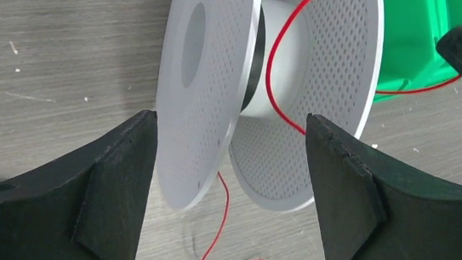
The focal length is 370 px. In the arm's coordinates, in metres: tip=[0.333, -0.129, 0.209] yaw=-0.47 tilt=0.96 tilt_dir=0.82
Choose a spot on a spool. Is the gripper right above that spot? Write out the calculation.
Spool: at (217, 116)
Spot straight below the gripper: (226, 119)
Offset right in the image ≈ 0.000 m
Offset up in the image ≈ 0.001 m
Image right, in the arm's axes = (cos(yaw), sin(yaw)) = (cos(-0.47), sin(-0.47)) = (0.892, -0.453)
Image up, in the arm's axes = (-sin(yaw), cos(yaw)) = (0.453, 0.892)
Move = offset right × image right + offset up × image up = 0.000 × (0.892, -0.453) + 0.001 × (0.453, 0.892) = (0.000, 0.001) m
New position = tip + move = (0.333, -0.129) + (0.000, 0.001) = (0.333, -0.128) m
Length of the move = √(0.000² + 0.001²) = 0.001 m
Lined up (within 0.02 m)? 0.001 < 0.02, so yes
